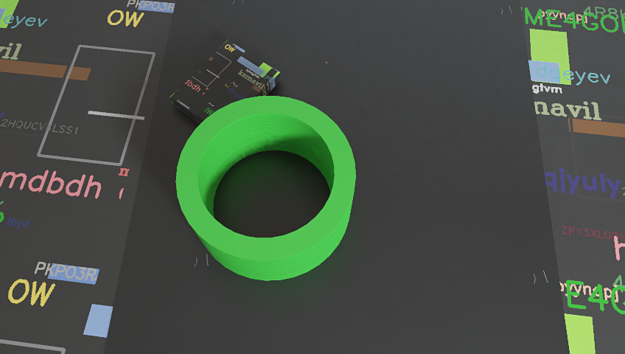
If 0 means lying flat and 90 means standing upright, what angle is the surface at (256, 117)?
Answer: About 89 deg.
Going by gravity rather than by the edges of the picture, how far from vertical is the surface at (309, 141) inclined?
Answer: About 0 deg.
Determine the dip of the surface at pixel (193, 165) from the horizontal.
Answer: About 0 deg.
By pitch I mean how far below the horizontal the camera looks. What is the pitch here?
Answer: About 66 deg.
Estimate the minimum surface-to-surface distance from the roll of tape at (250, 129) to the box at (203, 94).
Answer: About 6 millimetres.
